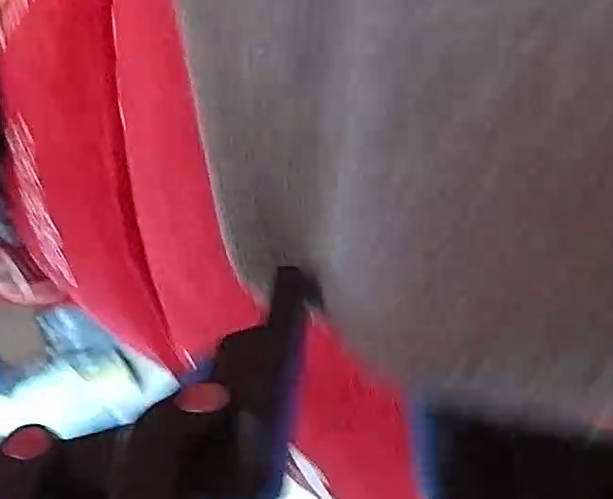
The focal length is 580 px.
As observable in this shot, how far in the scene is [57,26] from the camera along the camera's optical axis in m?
0.421

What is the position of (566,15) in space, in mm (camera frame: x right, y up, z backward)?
(29, 25, -57)

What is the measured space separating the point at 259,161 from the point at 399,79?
4.2 centimetres

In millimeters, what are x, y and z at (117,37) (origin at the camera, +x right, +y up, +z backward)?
(-101, 108, -284)

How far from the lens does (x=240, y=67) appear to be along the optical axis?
0.110m

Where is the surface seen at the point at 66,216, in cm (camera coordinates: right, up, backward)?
(-22.2, 2.4, -51.3)

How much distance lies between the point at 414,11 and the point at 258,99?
4.3cm

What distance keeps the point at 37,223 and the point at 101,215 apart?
28.4cm

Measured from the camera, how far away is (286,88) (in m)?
0.103

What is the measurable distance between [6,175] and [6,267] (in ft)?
0.768

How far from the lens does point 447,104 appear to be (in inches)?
2.86

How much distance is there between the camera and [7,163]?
28.65 inches

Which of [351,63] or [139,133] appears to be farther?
[139,133]

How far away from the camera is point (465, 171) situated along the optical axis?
7.3 cm

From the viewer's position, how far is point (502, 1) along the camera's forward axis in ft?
0.206

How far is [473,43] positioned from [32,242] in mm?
814

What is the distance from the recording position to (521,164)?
0.066 meters

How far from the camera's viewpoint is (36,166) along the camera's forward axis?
56.8 cm
